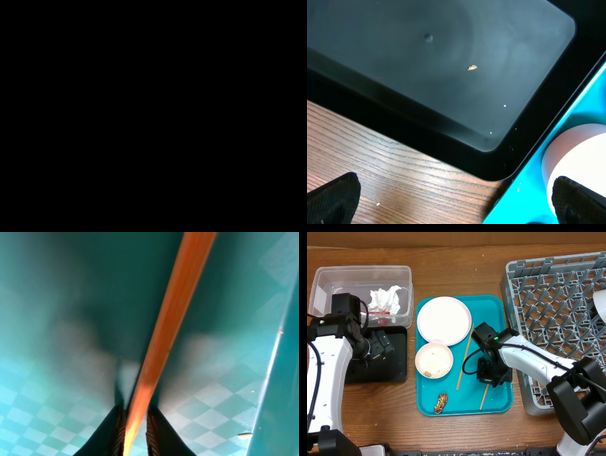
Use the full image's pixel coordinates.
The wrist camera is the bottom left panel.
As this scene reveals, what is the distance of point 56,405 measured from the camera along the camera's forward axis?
96 millimetres

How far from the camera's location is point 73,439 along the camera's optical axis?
0.372ft

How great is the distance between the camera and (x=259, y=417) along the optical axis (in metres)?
0.095

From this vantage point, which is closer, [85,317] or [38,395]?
[85,317]

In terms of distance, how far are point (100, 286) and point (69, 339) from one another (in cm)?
2.4

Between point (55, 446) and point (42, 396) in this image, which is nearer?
point (42, 396)

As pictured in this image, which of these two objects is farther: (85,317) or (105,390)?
(105,390)

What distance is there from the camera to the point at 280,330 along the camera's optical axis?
0.070m

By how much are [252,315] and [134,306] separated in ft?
0.124

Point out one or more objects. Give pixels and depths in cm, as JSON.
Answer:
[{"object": "chopstick", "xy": [171, 325], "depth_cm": 6.7}]

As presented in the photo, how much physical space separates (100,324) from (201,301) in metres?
0.034

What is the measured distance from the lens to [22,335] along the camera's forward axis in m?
0.073

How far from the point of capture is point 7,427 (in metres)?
0.107

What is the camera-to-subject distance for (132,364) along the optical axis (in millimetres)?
79

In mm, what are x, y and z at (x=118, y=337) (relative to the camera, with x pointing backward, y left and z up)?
(-72, 11, 2)

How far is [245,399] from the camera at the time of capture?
0.292 ft

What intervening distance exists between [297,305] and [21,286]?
87mm

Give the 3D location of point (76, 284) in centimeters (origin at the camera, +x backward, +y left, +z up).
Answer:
(-6.1, 2.2, 1.8)
